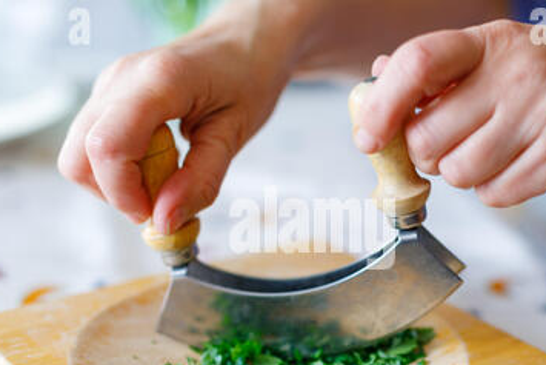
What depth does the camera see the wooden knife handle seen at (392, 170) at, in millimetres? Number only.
487

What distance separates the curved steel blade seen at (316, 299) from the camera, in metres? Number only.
0.54

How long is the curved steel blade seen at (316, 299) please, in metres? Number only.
0.14

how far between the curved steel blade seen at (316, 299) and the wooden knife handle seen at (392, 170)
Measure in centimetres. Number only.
8

